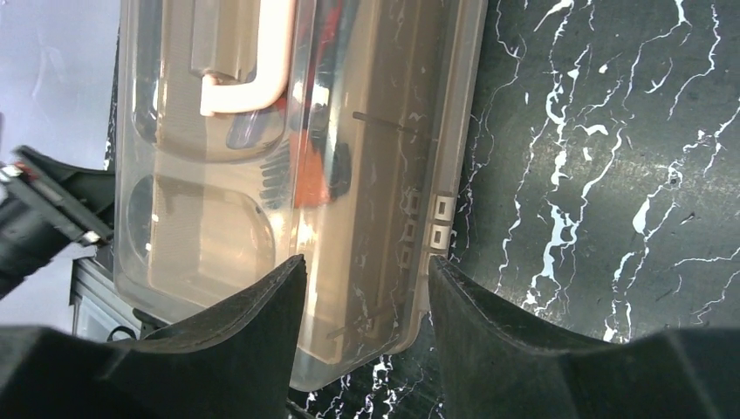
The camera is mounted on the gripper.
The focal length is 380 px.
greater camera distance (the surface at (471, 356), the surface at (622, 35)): surface at (622, 35)
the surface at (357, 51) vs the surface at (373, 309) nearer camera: surface at (357, 51)
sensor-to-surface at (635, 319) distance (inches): 11.8
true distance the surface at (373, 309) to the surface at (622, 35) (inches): 11.2
